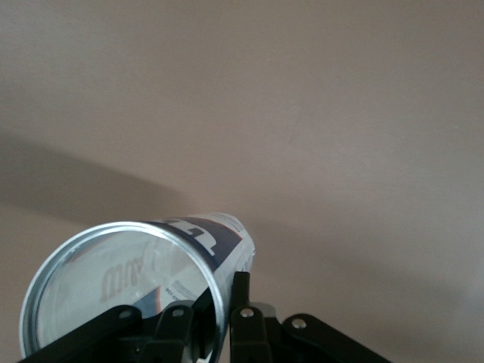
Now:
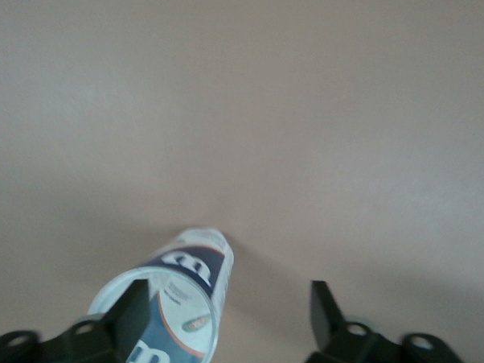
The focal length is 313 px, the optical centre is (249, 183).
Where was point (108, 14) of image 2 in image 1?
[118, 2]
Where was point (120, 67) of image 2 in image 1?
[132, 66]
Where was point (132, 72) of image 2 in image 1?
[145, 73]
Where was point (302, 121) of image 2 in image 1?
[307, 137]
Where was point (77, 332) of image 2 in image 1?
on the gripper
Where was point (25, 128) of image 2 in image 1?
[21, 124]
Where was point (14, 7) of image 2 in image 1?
out of view
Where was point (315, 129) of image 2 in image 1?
[317, 145]
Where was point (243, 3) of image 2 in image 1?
[264, 12]
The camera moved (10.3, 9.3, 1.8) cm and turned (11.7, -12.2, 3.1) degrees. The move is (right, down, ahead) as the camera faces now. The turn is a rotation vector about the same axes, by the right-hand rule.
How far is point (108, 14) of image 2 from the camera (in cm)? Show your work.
Same point in image 1: (118, 2)
Lens distortion: small
Corrected for the turn = (118, 2) rotated by (-11.7, 12.2, -3.1) degrees = (192, 92)
Shift in x = 192 - 108 = 84 px
Pixels from centre = 192 - 249 = -57 px
Depth = (focal length * move right - pixels from centre * move ahead) / shift = (313 * 10.3 - (-57) * 1.8) / 84 = (3223.9 - (-102.6)) / 84 = 3326.5 / 84 = 39.6 cm
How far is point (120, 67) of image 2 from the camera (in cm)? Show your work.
Same point in image 1: (132, 66)
Lens distortion: small
Corrected for the turn = (132, 66) rotated by (-11.7, 12.2, -3.1) degrees = (203, 143)
Shift in x = 203 - 120 = 83 px
Pixels from centre = 203 - 249 = -46 px
Depth = (focal length * move right - pixels from centre * move ahead) / shift = (313 * 10.3 - (-46) * 1.8) / 83 = (3223.9 - (-82.8)) / 83 = 3306.7 / 83 = 39.8 cm
